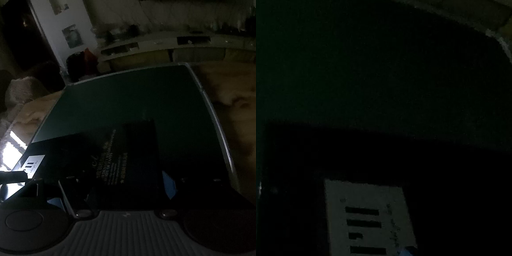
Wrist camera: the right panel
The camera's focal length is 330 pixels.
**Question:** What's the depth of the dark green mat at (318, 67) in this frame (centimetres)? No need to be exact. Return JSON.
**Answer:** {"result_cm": 38}

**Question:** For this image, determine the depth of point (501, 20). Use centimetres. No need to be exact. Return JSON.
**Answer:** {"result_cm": 191}

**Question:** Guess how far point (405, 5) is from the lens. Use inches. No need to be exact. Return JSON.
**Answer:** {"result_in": 23}

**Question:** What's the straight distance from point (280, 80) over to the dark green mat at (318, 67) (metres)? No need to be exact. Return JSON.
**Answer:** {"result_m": 0.05}

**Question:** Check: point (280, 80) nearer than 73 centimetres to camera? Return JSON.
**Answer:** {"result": true}

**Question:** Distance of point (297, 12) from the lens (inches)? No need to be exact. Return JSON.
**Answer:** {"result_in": 18}

